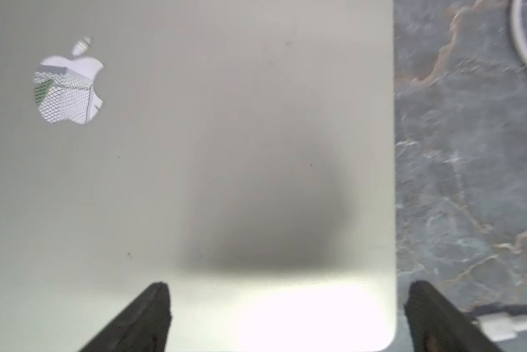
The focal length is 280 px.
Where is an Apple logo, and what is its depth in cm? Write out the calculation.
Location: (65, 97)
Edge pixels: (33, 79), (93, 80)
Size in pixels = sqrt((93 - 33)^2 + (80 - 79)^2) = 60 px
Real size ≈ 2.7 cm
Distance = focal length * real size / size in pixels = 280 * 2.7 / 60 = 12.6 cm
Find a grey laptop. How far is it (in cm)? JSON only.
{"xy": [137, 70], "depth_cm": 13.1}
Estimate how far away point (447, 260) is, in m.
0.147
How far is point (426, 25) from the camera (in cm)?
15.8
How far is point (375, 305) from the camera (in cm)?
13.2
